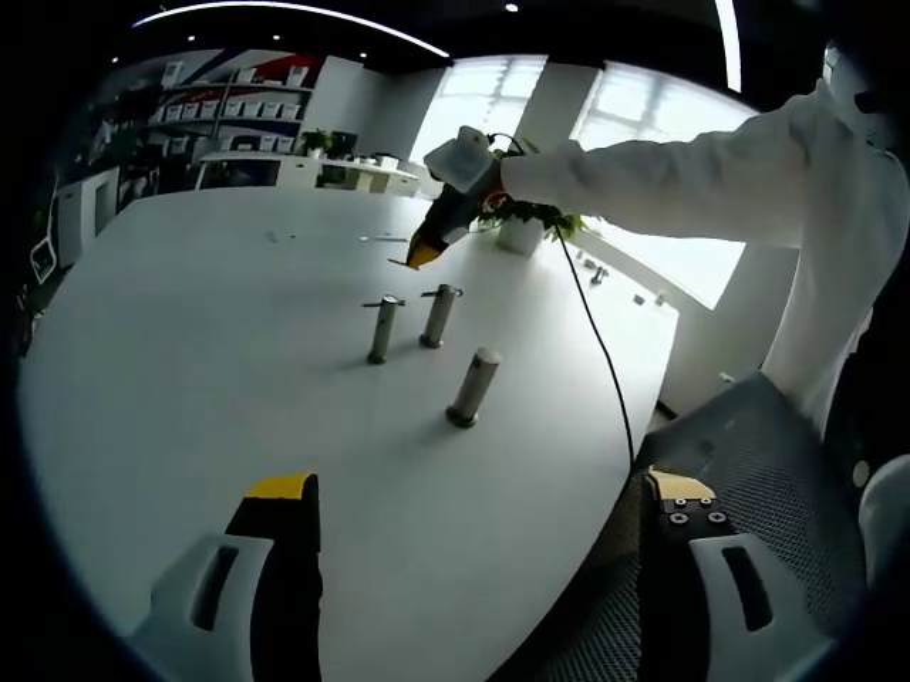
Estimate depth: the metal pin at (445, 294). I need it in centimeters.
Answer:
That's 29.0 cm.
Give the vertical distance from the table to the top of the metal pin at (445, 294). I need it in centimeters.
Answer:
Its top is 6.6 cm up.
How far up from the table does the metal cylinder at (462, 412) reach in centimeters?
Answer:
It stands 6.6 cm high.
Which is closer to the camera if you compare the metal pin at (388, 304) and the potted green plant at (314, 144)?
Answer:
The nearer one is the metal pin.
